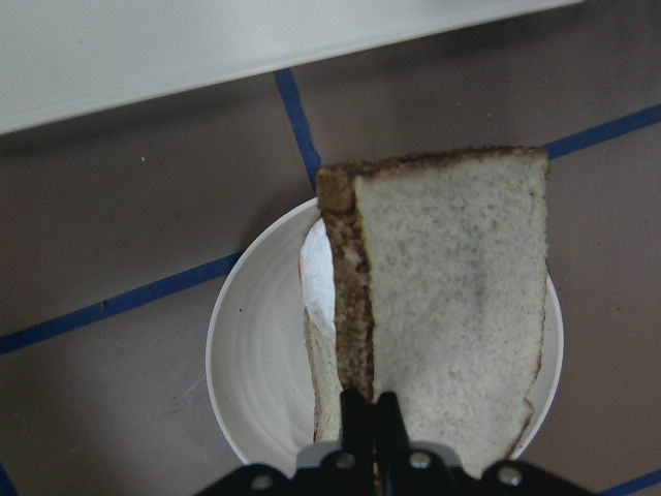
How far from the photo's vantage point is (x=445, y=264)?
0.506 feet

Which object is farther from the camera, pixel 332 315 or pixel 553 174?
pixel 553 174

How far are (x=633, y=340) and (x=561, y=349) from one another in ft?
0.235

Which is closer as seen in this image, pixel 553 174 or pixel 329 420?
pixel 329 420

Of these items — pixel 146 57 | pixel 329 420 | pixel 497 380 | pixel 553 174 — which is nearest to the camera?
pixel 497 380

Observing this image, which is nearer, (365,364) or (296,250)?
(365,364)

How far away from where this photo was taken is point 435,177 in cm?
14.6

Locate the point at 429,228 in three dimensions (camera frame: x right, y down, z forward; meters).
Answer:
(0.030, -0.006, 0.147)

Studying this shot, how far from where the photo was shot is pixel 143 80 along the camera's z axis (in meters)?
0.252

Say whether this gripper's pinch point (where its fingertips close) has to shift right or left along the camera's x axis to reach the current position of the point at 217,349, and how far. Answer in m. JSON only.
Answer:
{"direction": "left", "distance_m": 0.074}

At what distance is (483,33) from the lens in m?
0.265

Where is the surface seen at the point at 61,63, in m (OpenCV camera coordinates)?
(-0.140, -0.095, 0.247)

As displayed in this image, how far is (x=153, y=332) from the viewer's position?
0.278 meters

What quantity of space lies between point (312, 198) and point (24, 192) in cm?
15.6

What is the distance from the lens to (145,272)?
272 mm

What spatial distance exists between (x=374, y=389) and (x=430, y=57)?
19.3 centimetres

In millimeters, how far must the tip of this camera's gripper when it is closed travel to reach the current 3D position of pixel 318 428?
83

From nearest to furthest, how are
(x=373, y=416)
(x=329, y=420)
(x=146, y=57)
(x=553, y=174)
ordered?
1. (x=373, y=416)
2. (x=329, y=420)
3. (x=146, y=57)
4. (x=553, y=174)

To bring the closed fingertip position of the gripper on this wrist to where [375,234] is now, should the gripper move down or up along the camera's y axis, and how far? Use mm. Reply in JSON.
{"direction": "up", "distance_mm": 62}

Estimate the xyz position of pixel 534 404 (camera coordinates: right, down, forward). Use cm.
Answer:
(11.8, 9.1, 28.0)

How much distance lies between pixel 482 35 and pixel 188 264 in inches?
8.18

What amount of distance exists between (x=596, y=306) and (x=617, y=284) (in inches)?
0.72

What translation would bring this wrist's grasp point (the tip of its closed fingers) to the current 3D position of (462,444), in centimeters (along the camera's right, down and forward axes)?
(3.6, 1.5, 1.6)

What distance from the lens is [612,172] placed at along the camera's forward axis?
0.285 m

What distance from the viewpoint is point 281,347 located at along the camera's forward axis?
282 millimetres

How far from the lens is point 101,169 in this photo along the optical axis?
260 mm

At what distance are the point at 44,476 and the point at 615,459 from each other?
1.195 ft
